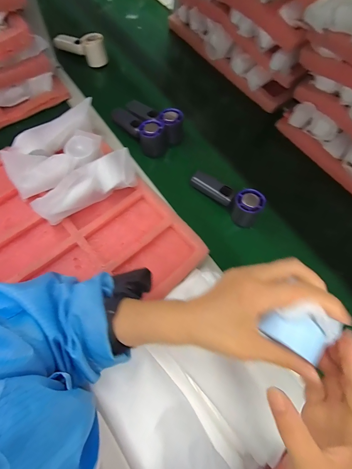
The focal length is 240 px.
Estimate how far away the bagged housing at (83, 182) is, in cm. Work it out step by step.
Endpoints: (33, 210), (133, 161)
Actual size ≈ 20.3 cm
Size in the image = sqrt((133 - 33)^2 + (210 - 161)^2) = 111 px
Depth = focal length * actual size / size in the image = 240 * 20.3 / 111 = 43.9 cm
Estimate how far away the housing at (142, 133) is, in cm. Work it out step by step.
Endpoints: (118, 108), (162, 156)
Actual size ≈ 14.7 cm
Size in the image = sqrt((162 - 118)^2 + (156 - 108)^2) = 65 px
Depth = focal length * actual size / size in the image = 240 * 14.7 / 65 = 54.3 cm
